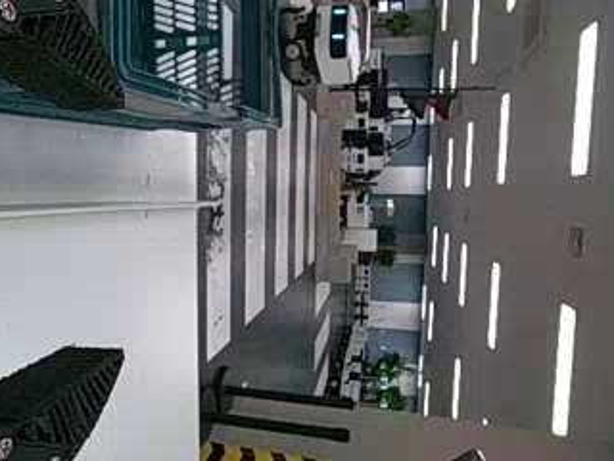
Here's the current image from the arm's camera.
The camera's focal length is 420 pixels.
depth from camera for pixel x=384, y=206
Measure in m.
13.76 m

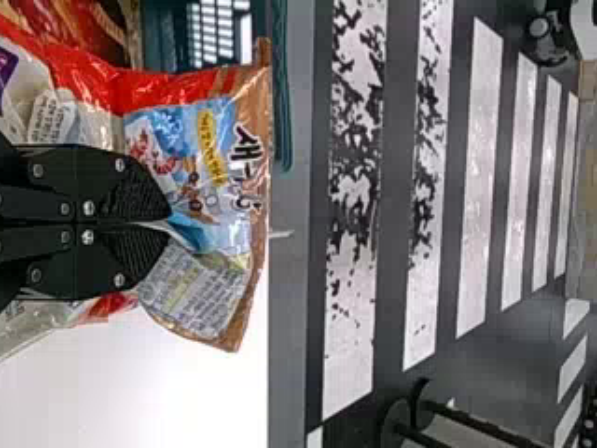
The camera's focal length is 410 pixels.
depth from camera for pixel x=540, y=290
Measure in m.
4.47 m

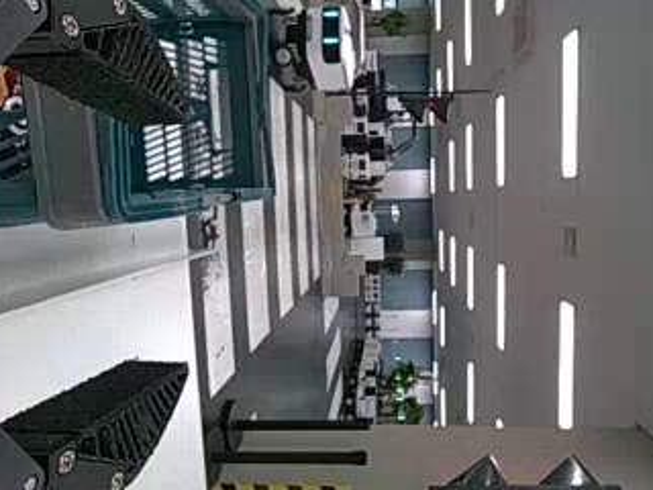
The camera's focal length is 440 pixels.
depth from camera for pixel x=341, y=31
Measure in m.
4.03 m

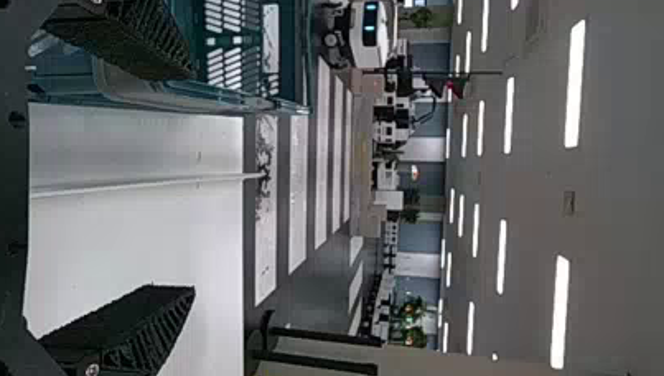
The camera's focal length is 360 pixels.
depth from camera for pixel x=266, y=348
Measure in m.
2.71 m

